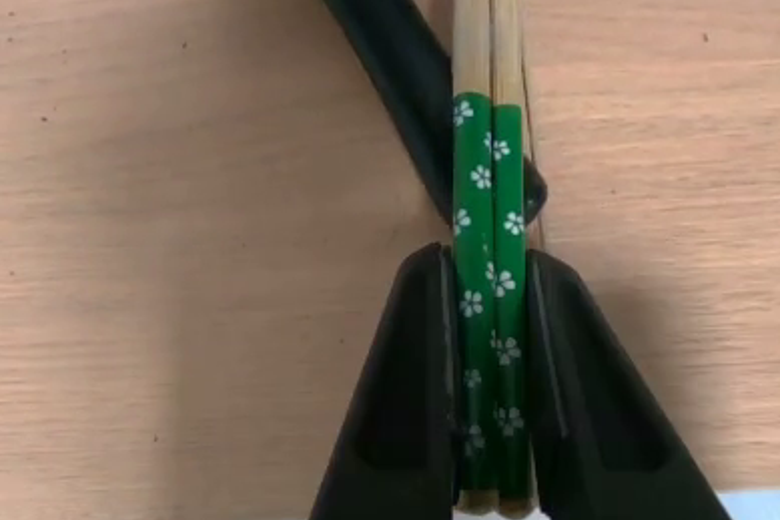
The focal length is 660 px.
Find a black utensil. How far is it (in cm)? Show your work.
Position in the image: (371, 49)
Edges: (365, 67), (429, 26)
Apparent span = √((429 − 365)² + (67 − 26)²) = 76 px
Actual span ≈ 1.8 cm
Distance from the camera = focal length × actual span / apparent span = 660 × 1.8 / 76 = 15.6 cm
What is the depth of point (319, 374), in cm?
14.2
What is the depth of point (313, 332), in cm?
14.5
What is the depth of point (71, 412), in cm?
14.1
